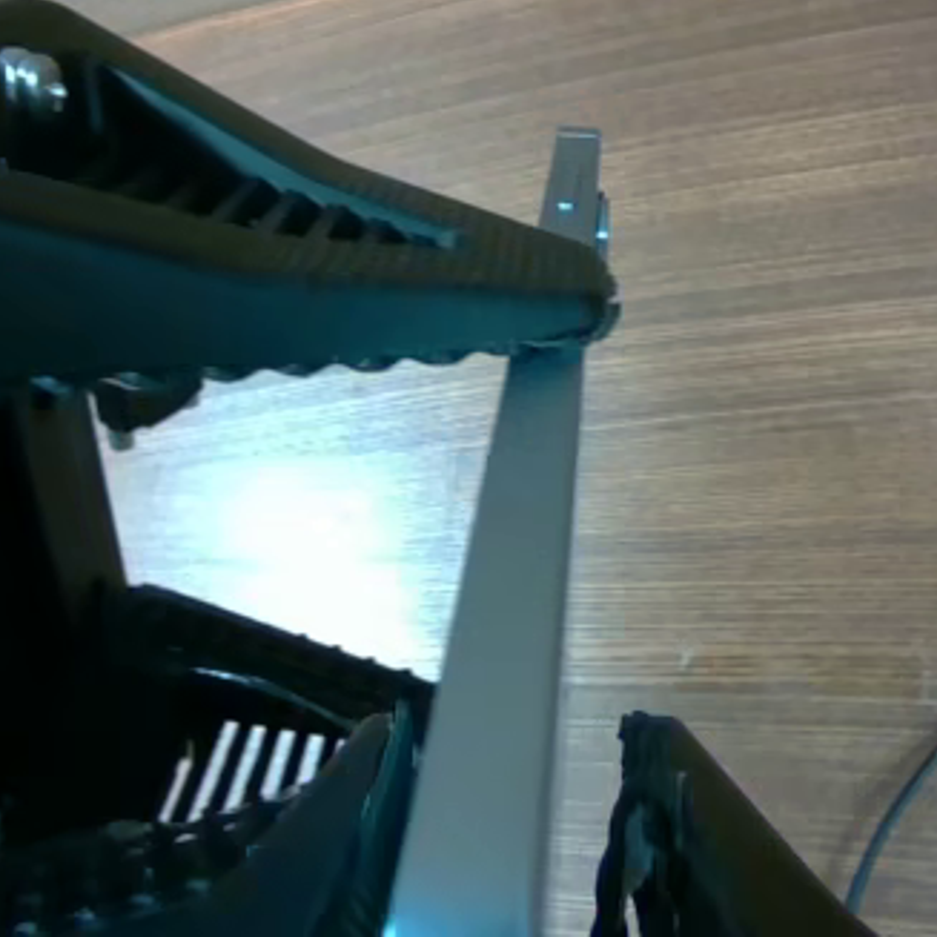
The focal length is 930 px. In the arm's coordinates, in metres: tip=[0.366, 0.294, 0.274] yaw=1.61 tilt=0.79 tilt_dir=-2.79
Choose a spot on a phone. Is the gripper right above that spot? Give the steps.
Phone: pixel (531, 479)
Where the gripper would land: (522, 759)
Error right in the image: about 0.005 m
Error up in the image: about 0.026 m
Image right, in the arm's axes = (cos(yaw), sin(yaw)) = (cos(1.61), sin(1.61)) = (-0.039, 0.999)
Image up, in the arm's axes = (-sin(yaw), cos(yaw)) = (-0.999, -0.039)
Move = error right * image right + error up * image up = 0.005 * (-0.039, 0.999) + 0.026 * (-0.999, -0.039) = (-0.026, 0.004) m
Target = tip + move = (0.366, 0.294) + (-0.026, 0.004) = (0.340, 0.298) m
Distance to move = sqrt((-0.026)^2 + 0.004^2) = 0.026 m
Lined up (within 0.02 m)? 0.026 >= 0.02, so no
